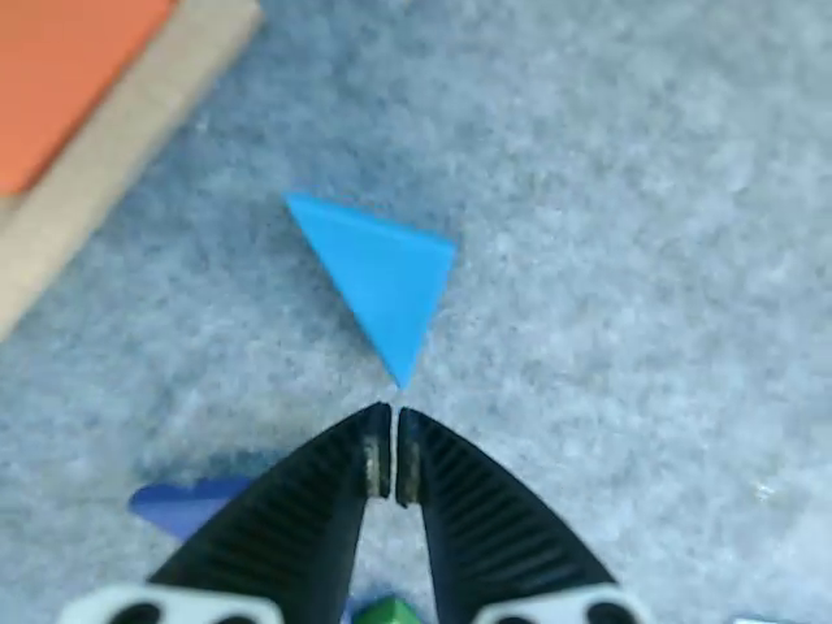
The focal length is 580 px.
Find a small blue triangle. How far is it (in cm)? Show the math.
Pixel: (388, 267)
Opposite edges: (341, 293), (434, 235)
Span in pixels = √((434 − 341)² + (293 − 235)²) = 110 px
Physical span ≈ 2.2 cm
Distance = focal length × physical span ÷ span in pixels = 580 × 2.2 ÷ 110 = 11.6 cm
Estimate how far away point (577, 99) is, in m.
0.12
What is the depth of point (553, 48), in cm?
11.5
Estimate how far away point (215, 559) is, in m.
0.08
